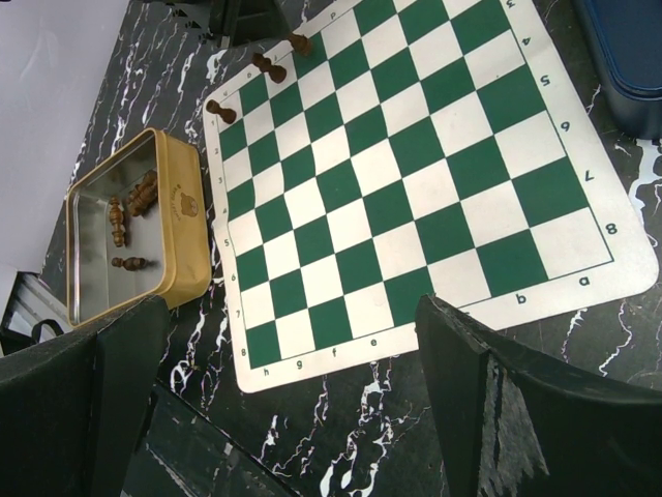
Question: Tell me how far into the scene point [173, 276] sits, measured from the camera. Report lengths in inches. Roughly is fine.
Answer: 16 in.

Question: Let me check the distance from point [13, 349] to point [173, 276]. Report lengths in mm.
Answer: 180 mm.

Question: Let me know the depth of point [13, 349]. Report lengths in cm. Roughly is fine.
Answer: 43 cm.

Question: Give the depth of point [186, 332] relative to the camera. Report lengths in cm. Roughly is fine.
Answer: 47 cm.

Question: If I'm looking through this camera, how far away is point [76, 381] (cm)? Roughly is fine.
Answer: 9 cm.

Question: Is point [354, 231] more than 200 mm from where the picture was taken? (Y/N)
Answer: Y.

